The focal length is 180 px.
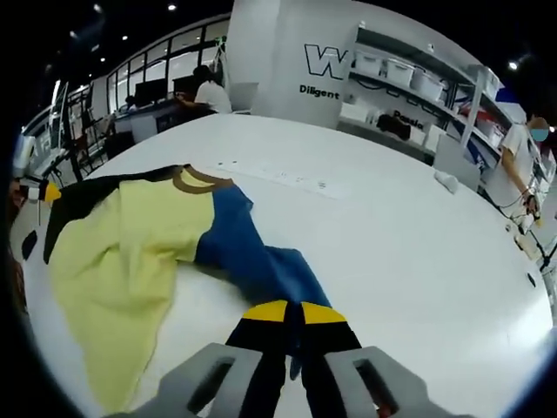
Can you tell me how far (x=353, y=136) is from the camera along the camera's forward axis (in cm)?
78.3

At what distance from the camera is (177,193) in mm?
276

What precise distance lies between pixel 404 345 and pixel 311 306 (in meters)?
0.153

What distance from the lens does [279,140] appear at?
552 millimetres

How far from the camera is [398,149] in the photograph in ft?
6.370

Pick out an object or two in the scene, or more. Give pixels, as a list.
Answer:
- blue sleeve (251, 261)

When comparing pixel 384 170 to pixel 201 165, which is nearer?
pixel 201 165

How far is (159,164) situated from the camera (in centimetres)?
37.0

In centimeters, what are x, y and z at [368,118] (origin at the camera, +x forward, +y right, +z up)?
(156.9, 82.6, 102.3)

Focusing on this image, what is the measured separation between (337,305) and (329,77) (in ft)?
8.346

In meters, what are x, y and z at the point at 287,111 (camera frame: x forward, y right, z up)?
(2.221, -0.011, 1.454)

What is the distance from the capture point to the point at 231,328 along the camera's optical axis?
0.474ft

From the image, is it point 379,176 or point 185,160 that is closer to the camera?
point 185,160

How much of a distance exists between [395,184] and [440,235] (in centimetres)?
19.5

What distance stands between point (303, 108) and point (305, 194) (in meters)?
2.318

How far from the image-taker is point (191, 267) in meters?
0.185

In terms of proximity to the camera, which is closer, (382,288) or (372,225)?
(382,288)

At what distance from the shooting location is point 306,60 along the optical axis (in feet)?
5.639
